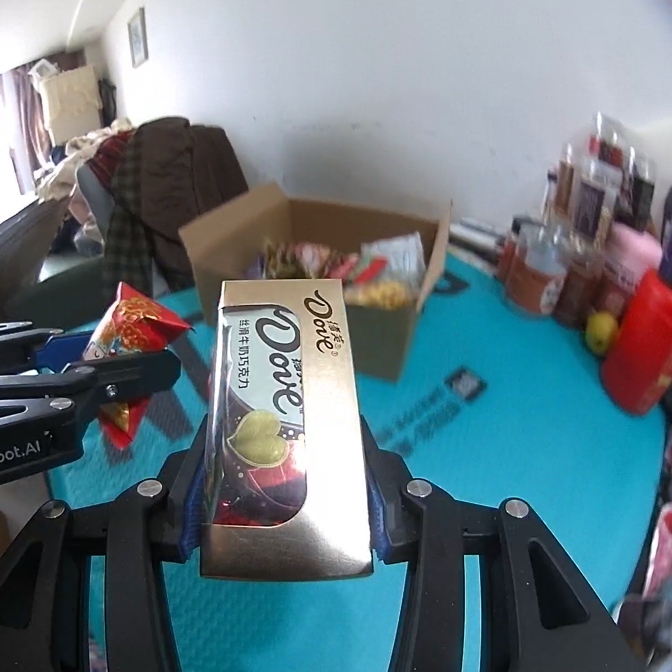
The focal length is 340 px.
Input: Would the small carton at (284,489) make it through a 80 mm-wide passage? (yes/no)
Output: yes
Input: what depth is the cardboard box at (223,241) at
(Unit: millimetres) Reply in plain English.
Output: Around 386 mm.
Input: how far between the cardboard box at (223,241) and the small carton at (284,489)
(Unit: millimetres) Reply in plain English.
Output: Approximately 349 mm.
